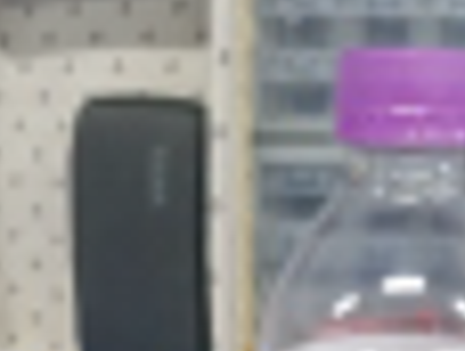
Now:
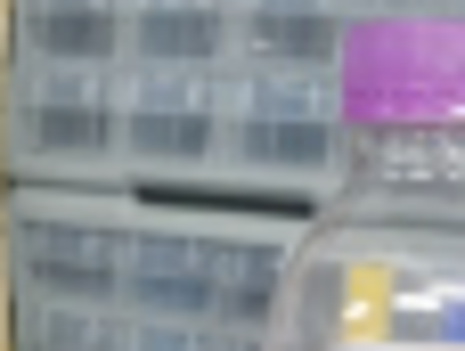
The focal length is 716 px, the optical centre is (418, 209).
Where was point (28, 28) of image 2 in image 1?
[262, 26]
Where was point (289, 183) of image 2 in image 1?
out of view
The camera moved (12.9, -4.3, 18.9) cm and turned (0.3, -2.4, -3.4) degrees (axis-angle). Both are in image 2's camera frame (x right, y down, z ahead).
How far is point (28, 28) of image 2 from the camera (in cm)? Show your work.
Match in image 1: (262, 26)
Lens distortion: too large to triangulate
Estimated depth ≈ 34.5 cm
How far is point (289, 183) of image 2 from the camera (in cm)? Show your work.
Match in image 1: out of view, so can't triangulate
Estimated depth ≈ 35.1 cm
